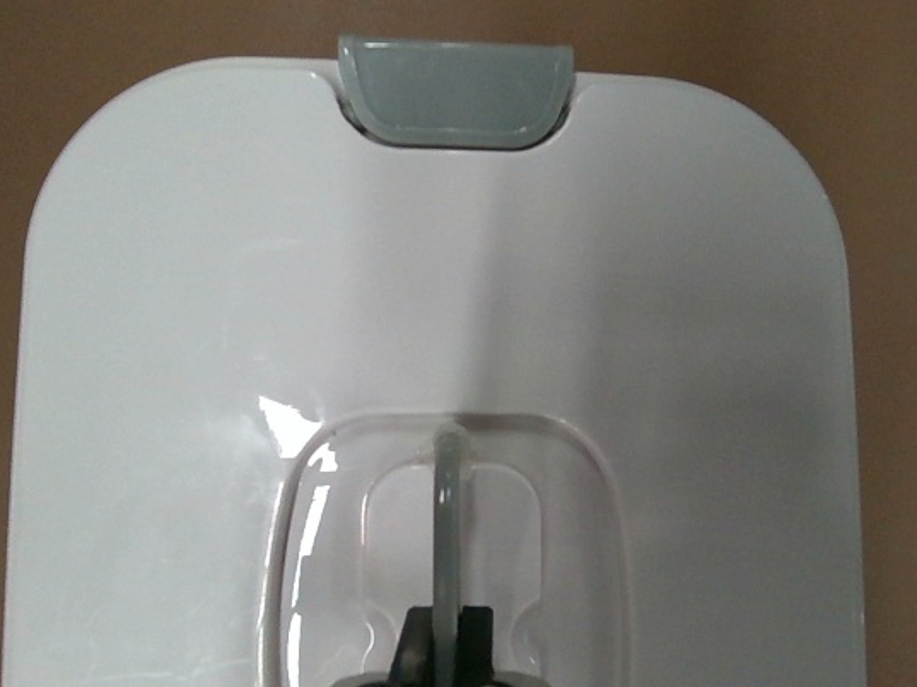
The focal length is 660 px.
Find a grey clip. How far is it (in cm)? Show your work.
Position in the image: (420, 94)
Edge pixels: (345, 89), (565, 100)
Span in the image = √((565 − 345)² + (100 − 89)²) = 220 px
Physical span ≈ 6.7 cm
Distance = focal length × physical span / span in the image = 660 × 6.7 / 220 = 20.1 cm
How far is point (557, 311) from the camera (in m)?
0.21
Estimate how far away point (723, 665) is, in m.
0.20
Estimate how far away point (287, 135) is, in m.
0.21
